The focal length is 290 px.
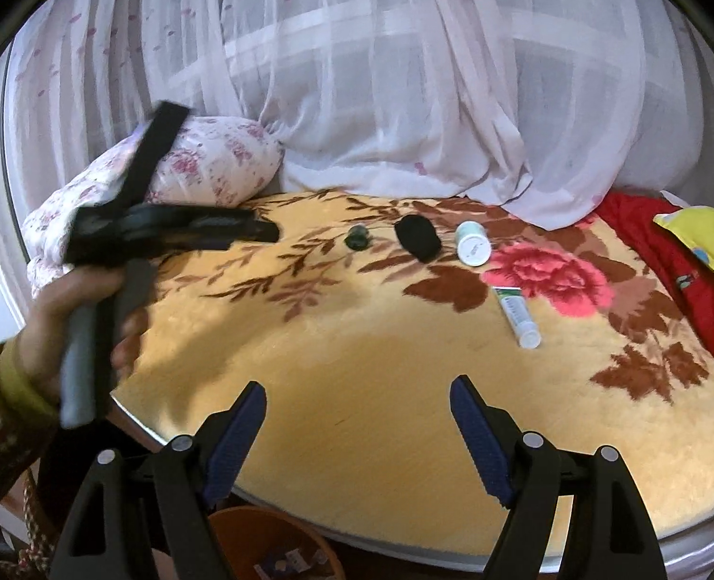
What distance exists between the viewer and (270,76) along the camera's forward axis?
57.9 cm

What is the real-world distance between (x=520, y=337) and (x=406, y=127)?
514 mm

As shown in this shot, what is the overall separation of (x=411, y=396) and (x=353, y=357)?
60mm

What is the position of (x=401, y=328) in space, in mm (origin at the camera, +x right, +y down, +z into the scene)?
(44, 38, 286)

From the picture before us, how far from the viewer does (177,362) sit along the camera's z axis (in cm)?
24.1

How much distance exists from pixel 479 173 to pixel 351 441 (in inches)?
23.08

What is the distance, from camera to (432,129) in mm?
532

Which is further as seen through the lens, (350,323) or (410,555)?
(350,323)

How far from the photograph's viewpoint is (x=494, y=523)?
0.356 feet

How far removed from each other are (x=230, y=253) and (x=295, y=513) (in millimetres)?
428

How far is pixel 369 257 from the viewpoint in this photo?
0.415 meters

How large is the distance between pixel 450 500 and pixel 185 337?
28.7 cm

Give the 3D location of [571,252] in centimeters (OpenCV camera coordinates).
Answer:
(35.1, -6.7, 38.3)

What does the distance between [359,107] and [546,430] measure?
0.674 metres

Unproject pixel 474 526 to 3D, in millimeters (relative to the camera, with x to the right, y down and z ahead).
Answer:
(66, 129, 112)

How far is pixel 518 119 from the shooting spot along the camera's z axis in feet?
1.544

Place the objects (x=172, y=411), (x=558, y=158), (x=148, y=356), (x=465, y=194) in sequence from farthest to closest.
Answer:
(x=465, y=194) → (x=558, y=158) → (x=148, y=356) → (x=172, y=411)

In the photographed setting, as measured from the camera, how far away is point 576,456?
6.1 cm

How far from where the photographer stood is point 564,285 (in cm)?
32.0

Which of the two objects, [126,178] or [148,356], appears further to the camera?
[148,356]

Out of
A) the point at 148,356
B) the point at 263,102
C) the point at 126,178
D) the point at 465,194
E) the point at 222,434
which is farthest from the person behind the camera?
the point at 263,102

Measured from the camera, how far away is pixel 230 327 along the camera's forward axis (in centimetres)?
28.4

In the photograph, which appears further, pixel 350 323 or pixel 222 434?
pixel 350 323
